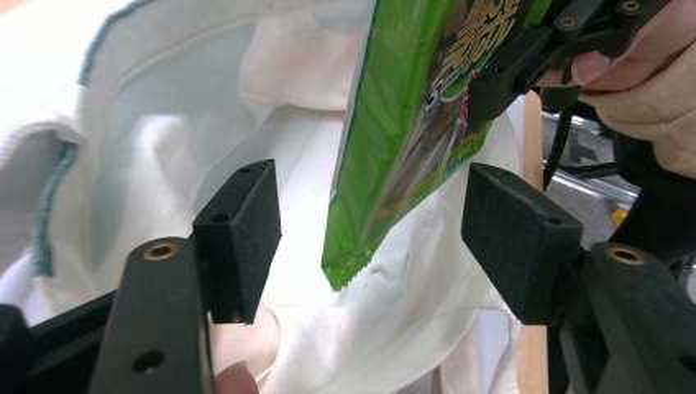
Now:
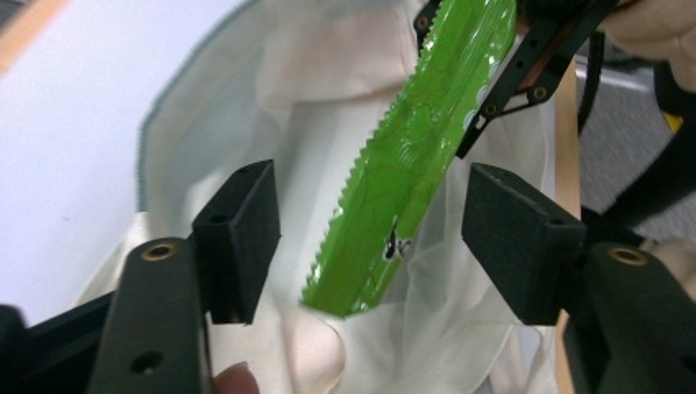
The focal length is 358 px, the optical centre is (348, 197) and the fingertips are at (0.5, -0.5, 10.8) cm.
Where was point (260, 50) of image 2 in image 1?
[251, 24]
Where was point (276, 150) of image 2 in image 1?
[246, 142]
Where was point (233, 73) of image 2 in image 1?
[220, 32]
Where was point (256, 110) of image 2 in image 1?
[234, 95]
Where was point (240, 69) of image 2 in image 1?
[227, 34]
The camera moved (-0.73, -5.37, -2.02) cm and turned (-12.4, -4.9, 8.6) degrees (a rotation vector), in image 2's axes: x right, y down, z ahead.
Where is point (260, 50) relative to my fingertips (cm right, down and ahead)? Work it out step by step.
In image 1: (251, 24)
Lens distortion: small
Without the rotation = (251, 24) rotated by (12.4, 4.9, -8.6) degrees = (239, -61)
Parallax in y = -61 - 50 = -111 px
Pixels from centre = -61 - 197 = -258 px
Depth = (focal length · move down - pixels from centre · move ahead) / parallax = (358 · (-5.37) - (-258) · (-2.02)) / (-111) = (-1922.46 - 521.16) / (-111) = -2443.62 / (-111) = 22.0 cm
Right of the camera = (x - centre x) · depth / focal length = (260 - 348) · 22.0 / 358 = -5.4 cm
Down from the camera = (y - centre y) · depth / focal length = (50 - 197) · 22.0 / 358 = -9.0 cm
From the fingertips = (right, down, depth) - fingertips = (-5.4, -9.0, 22.0) - (0.5, -0.5, 10.8) = (-5.9, -8.5, 11.2) cm
Is that point where the fingertips would close? no
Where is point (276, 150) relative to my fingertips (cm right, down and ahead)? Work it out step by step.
In image 1: (246, 142)
Lens distortion: small
Without the rotation = (246, 142) rotated by (12.4, 4.9, -8.6) degrees = (261, 76)
Parallax in y = 76 - 150 = -74 px
Pixels from centre = 76 - 197 = -121 px
Depth = (focal length · move down - pixels from centre · move ahead) / parallax = (358 · (-5.37) - (-121) · (-2.02)) / (-74) = (-1922.46 - 244.42) / (-74) = -2166.88 / (-74) = 29.3 cm
Right of the camera = (x - centre x) · depth / focal length = (276 - 348) · 29.3 / 358 = -5.9 cm
Down from the camera = (y - centre y) · depth / focal length = (150 - 197) · 29.3 / 358 = -3.8 cm
From the fingertips = (right, down, depth) - fingertips = (-5.9, -3.8, 29.3) - (0.5, -0.5, 10.8) = (-6.4, -3.3, 18.5) cm
Is that point where the fingertips would close? no
